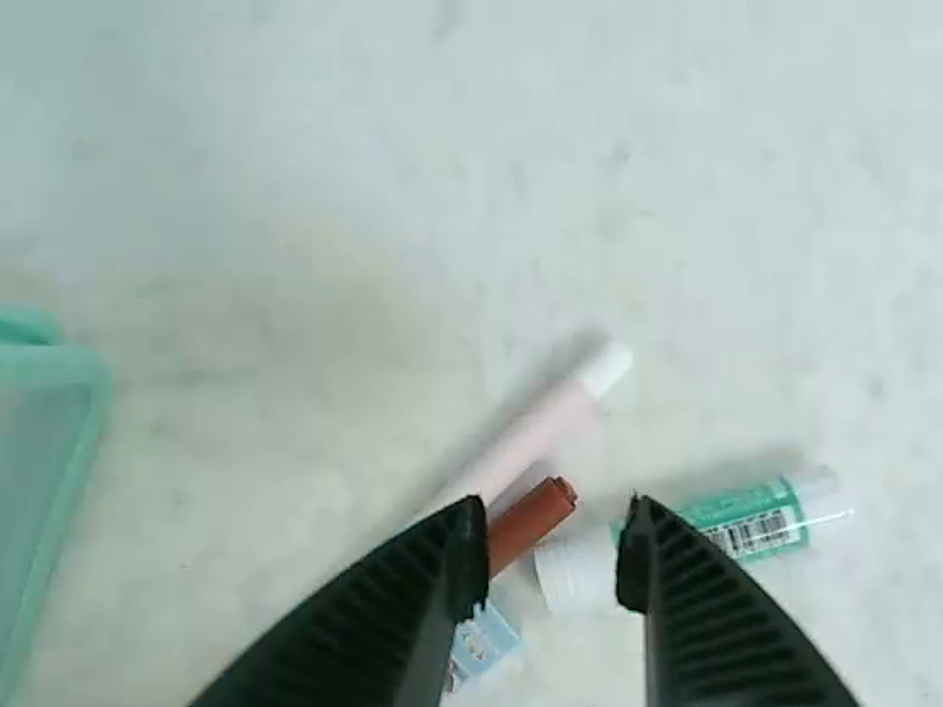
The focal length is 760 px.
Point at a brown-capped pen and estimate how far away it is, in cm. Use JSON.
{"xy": [526, 517], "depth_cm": 21.8}
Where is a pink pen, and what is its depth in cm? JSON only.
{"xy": [538, 416], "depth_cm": 23.3}
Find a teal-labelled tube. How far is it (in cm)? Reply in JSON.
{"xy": [750, 514], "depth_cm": 21.3}
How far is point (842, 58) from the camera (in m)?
0.231
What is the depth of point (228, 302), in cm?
23.4
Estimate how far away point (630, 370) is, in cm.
23.3
